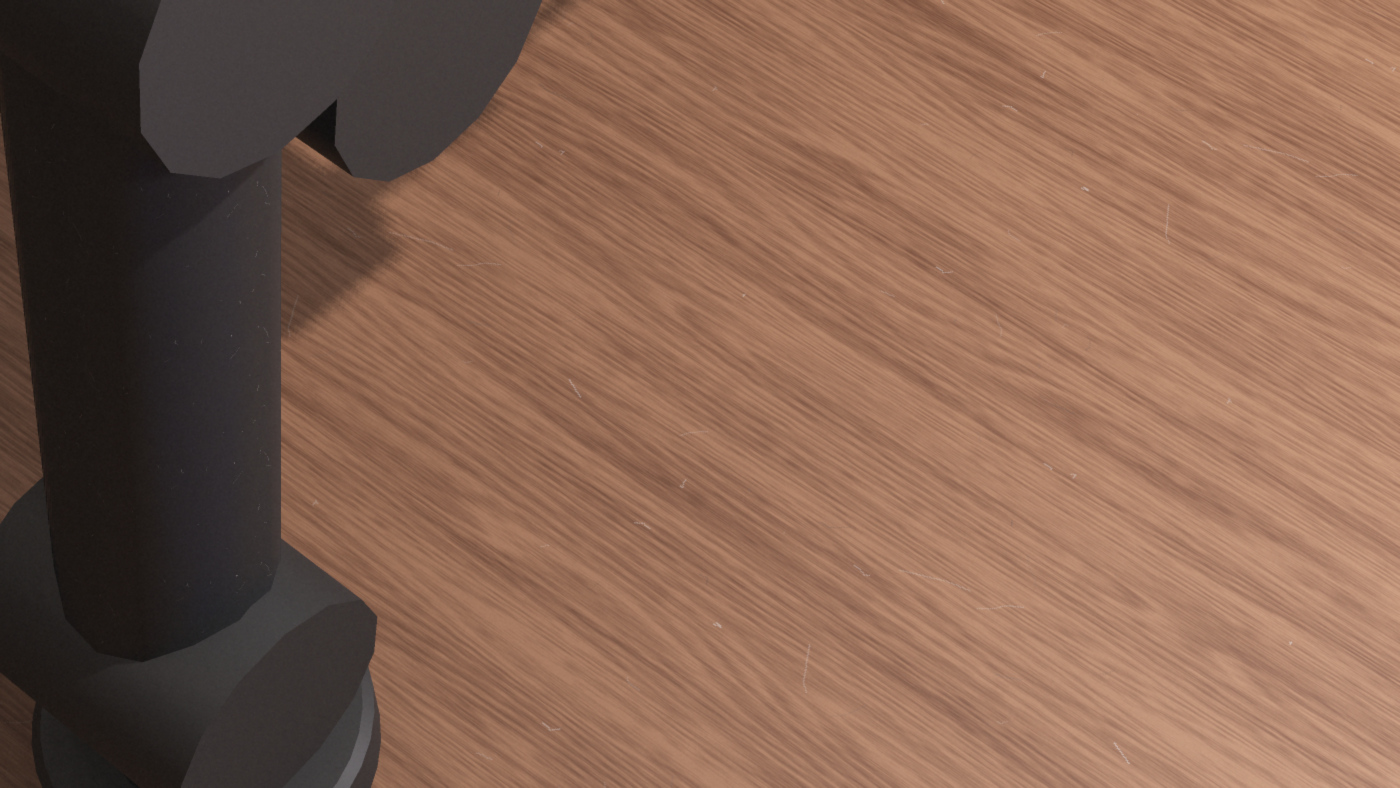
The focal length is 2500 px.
(1) Quick one: depth of the point at 554,425, in cm? Round it. Number only.
Solution: 104
(2) How far back from the lens is the point at 1090,356, in cm? Round it. Number only.
Solution: 106
(3) Quick one: depth of the point at 286,526, in cm? Round it. Number only.
Solution: 101
